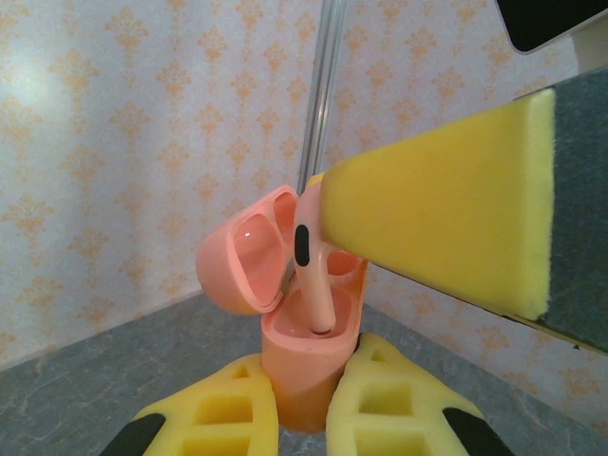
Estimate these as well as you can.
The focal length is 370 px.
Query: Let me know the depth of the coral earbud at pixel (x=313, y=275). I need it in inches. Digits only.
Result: 3.0
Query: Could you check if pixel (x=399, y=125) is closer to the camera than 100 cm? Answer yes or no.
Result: Yes.
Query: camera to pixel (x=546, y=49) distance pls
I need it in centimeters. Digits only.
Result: 56.1
